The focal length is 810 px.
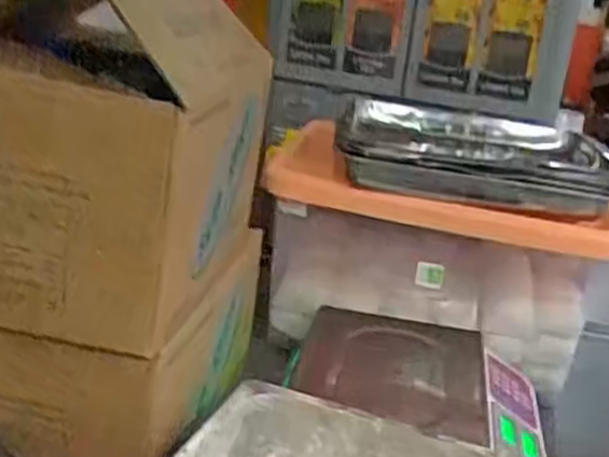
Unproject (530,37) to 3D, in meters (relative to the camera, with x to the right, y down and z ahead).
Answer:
(0.394, -0.333, 1.387)

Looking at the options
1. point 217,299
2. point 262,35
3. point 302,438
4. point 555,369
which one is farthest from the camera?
point 262,35

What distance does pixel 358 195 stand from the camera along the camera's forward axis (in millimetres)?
1087

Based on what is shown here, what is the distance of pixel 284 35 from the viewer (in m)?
1.697

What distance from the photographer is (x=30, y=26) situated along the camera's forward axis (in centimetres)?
75.5

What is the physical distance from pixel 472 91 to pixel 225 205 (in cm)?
65.8

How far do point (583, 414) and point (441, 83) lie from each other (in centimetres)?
58.8

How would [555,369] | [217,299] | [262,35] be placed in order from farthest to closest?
[262,35] → [555,369] → [217,299]

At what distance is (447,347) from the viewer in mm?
1083

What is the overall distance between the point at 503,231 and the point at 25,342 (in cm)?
61.0

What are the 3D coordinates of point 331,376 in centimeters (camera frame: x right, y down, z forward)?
(3.8, 20.5, 113.7)

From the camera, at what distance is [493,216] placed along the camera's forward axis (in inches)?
41.22

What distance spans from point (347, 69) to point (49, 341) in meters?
0.778

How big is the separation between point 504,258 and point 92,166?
29.13 inches

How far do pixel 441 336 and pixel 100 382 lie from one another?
50.6 centimetres

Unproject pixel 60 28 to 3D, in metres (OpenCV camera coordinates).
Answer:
(-0.232, -0.191, 0.787)

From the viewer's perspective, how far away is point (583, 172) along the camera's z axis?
1041mm

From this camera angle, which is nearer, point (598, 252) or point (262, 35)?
point (598, 252)

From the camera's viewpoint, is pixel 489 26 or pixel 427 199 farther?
pixel 489 26

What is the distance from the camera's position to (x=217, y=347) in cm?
94.6

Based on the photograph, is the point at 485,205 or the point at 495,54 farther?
the point at 495,54

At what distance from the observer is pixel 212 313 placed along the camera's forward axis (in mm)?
941

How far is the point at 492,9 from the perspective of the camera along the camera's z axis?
1.229 meters
